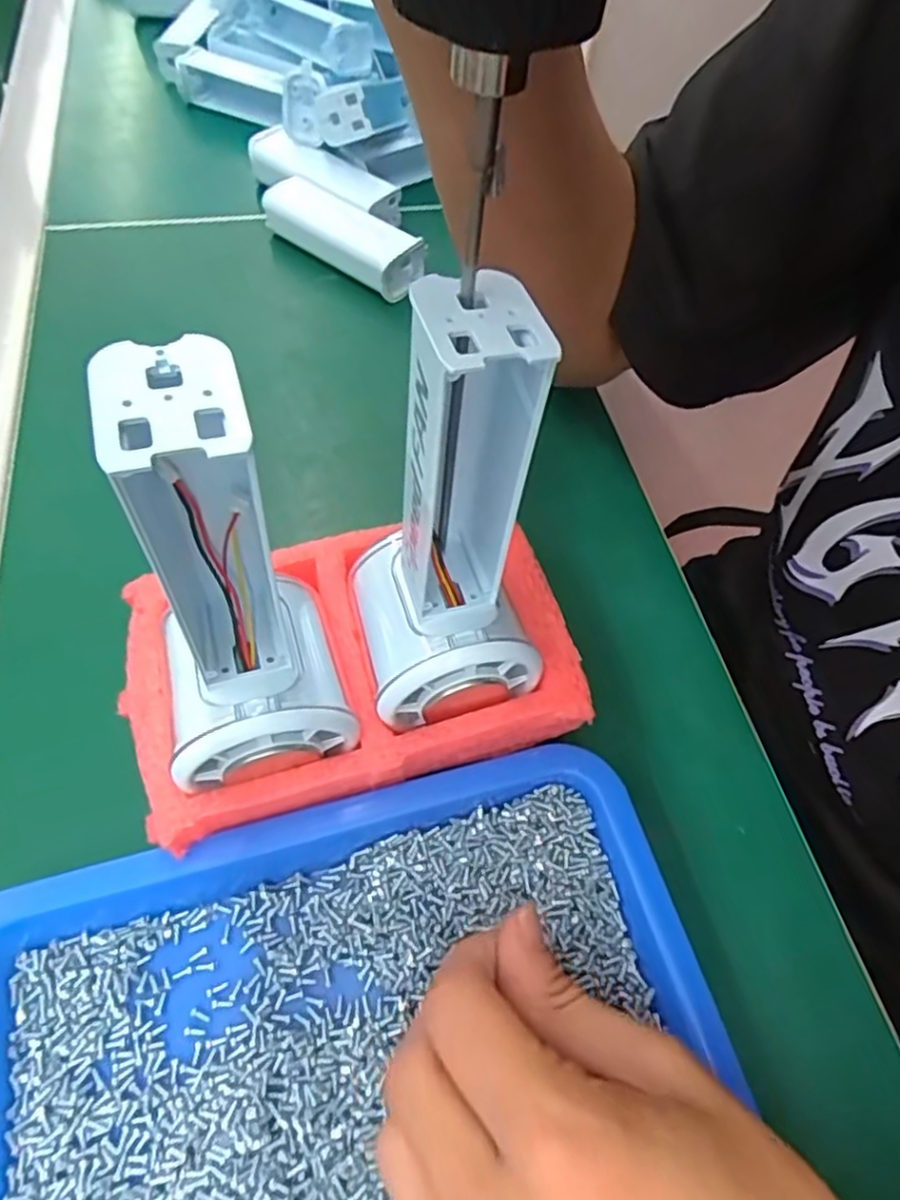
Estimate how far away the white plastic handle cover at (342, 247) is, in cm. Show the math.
Endpoints: (267, 188), (417, 279)
Actual size ≈ 10.7 cm
Size in pixels = √((417 - 267)² + (279 - 188)²) = 175 px
Focal length ≈ 680 px
Depth = focal length × actual size / size in pixels = 680 × 10.7 / 175 = 41.6 cm
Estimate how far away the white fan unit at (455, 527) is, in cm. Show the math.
Endpoints: (452, 277), (429, 723)
Actual size ≈ 12.5 cm
Size in pixels = √((452 - 429)² + (723 - 277)²) = 447 px
Depth = focal length × actual size / size in pixels = 680 × 12.5 / 447 = 19.0 cm
